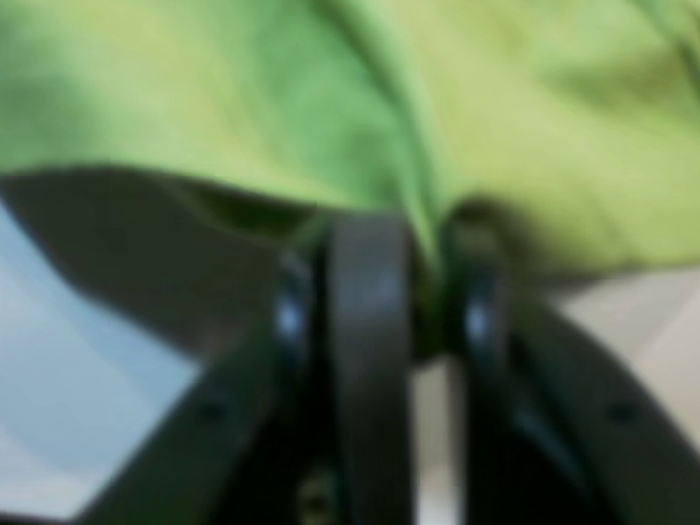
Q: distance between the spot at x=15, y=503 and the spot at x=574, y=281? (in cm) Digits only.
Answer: 11.8
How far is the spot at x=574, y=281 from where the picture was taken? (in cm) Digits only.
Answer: 18.3
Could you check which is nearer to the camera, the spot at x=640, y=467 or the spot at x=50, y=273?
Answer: spot at x=640, y=467
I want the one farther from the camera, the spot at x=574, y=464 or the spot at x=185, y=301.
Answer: spot at x=185, y=301
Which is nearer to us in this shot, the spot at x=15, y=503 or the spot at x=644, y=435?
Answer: spot at x=644, y=435
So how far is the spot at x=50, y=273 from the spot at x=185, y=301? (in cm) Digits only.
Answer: 2.5
